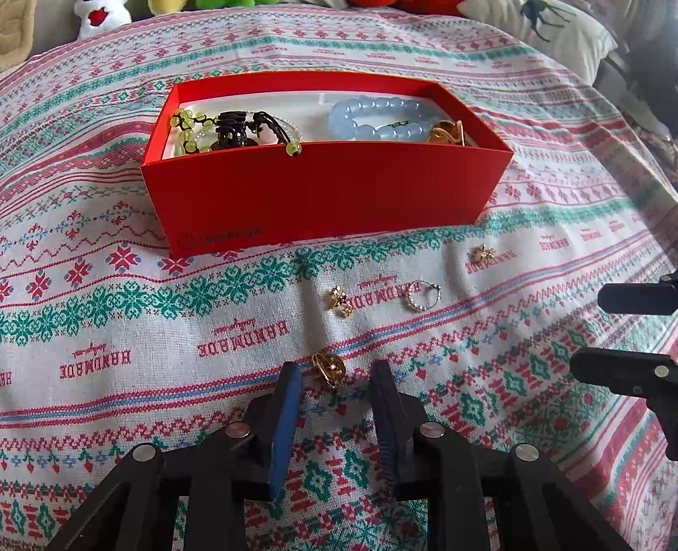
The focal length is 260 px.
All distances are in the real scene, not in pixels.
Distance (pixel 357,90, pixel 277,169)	11 centimetres
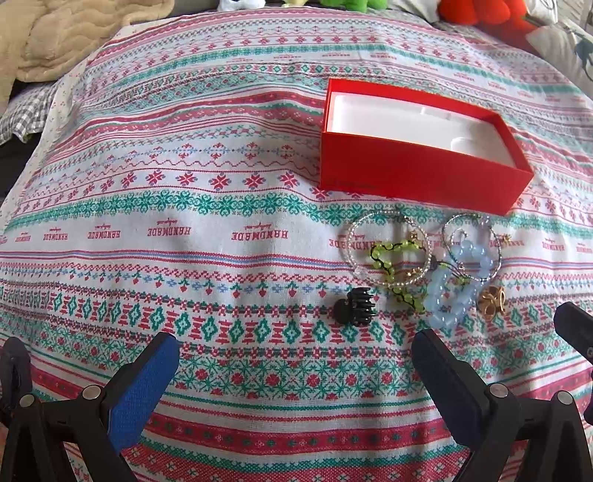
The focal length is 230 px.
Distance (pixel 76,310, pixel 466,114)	41 centimetres
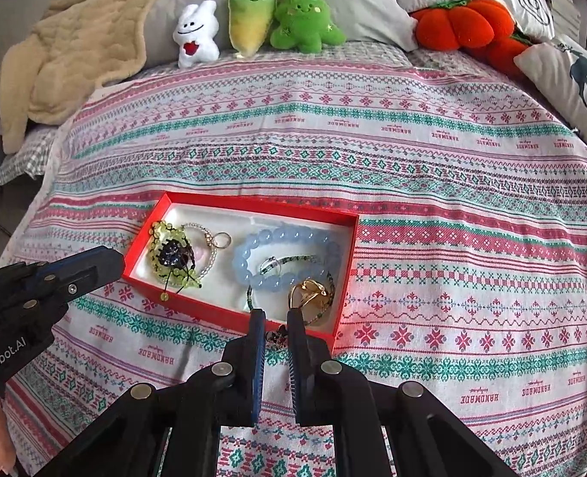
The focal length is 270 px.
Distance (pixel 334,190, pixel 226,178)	12 centimetres
